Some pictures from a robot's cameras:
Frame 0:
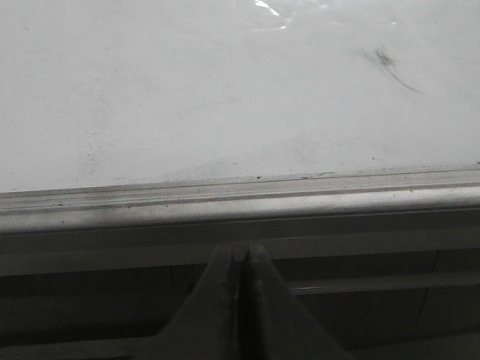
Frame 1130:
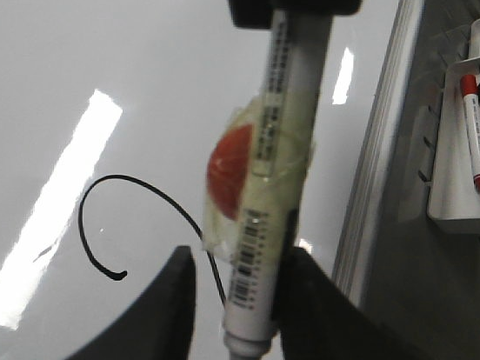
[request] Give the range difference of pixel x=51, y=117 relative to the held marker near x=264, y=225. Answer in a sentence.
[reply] From the viewpoint, pixel x=51, y=117 is farther than the held marker near x=264, y=225 by approximately 185 millimeters.
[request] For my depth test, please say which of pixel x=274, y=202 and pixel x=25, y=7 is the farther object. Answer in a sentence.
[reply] Comparing pixel x=274, y=202 with pixel x=25, y=7, the object at greater depth is pixel x=25, y=7.
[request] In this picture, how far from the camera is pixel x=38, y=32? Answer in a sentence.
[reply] The distance between the lens and pixel x=38, y=32 is 314 millimeters.
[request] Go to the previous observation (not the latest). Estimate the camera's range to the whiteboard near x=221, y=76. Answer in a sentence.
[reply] The range from the camera to the whiteboard near x=221, y=76 is 210 millimeters.
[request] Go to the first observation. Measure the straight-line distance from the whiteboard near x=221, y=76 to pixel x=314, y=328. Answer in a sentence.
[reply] The distance separating the whiteboard near x=221, y=76 and pixel x=314, y=328 is roughly 156 millimeters.
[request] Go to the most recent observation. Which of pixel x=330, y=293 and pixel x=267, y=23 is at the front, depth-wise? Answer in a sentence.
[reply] Of pixel x=330, y=293 and pixel x=267, y=23, the lower depth value goes to pixel x=330, y=293.
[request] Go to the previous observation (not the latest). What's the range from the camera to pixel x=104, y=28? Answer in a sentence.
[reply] The z-distance from the camera to pixel x=104, y=28 is 214 millimeters.
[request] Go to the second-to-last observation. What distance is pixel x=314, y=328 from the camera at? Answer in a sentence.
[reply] Pixel x=314, y=328 sits 77 millimeters from the camera.
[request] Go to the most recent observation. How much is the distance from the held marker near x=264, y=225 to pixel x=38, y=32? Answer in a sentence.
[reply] The real-world distance between the held marker near x=264, y=225 and pixel x=38, y=32 is approximately 292 millimeters.
